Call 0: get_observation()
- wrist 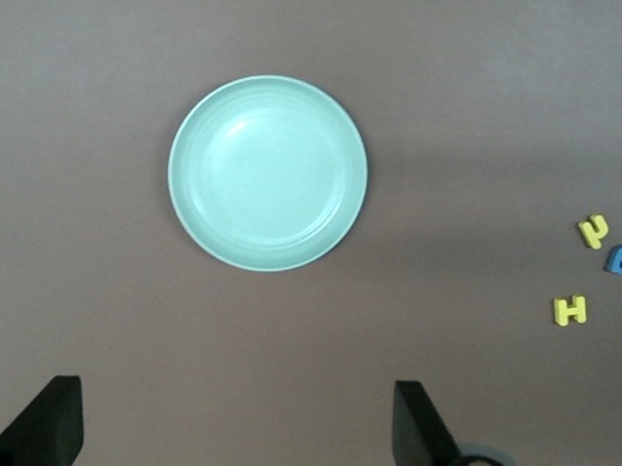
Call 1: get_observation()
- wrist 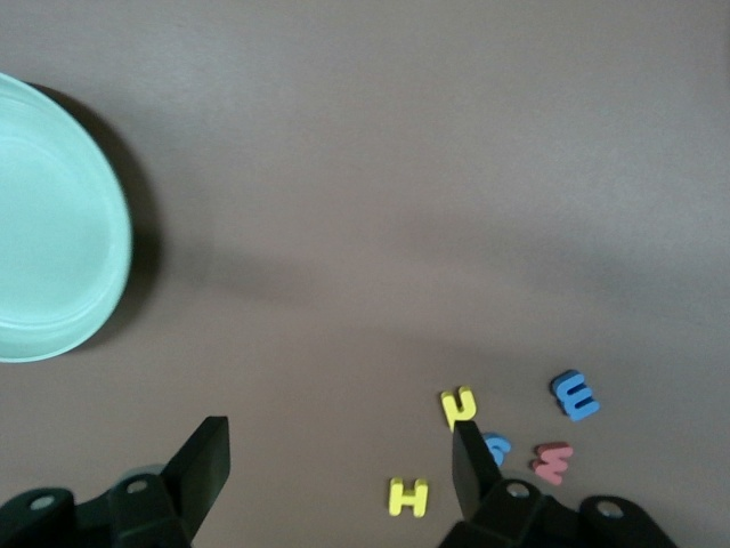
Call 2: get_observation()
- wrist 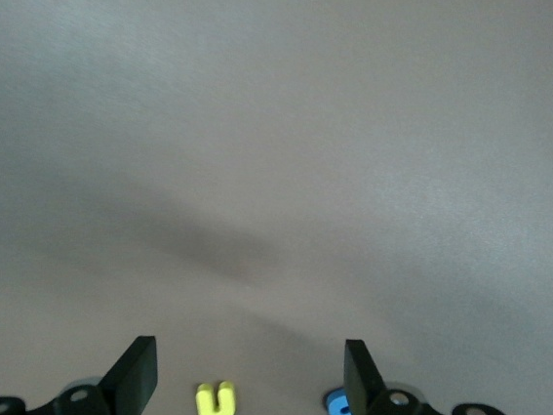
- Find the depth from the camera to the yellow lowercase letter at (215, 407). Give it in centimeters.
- 24.7 centimetres
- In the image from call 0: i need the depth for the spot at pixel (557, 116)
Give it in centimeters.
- 56.2 centimetres
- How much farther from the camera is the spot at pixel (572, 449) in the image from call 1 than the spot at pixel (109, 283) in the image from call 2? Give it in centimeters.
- 11.2 centimetres
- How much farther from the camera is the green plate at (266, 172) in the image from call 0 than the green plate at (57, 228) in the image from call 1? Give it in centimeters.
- 23.7 centimetres
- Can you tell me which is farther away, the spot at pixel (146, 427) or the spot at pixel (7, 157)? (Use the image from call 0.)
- the spot at pixel (146, 427)
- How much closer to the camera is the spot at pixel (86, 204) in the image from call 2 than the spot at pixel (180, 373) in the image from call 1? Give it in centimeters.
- 11.6 centimetres
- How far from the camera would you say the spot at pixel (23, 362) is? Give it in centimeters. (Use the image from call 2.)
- 24.2 centimetres
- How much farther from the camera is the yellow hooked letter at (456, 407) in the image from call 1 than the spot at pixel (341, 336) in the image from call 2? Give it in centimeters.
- 10.1 centimetres
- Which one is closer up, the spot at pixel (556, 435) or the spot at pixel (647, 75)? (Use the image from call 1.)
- the spot at pixel (647, 75)
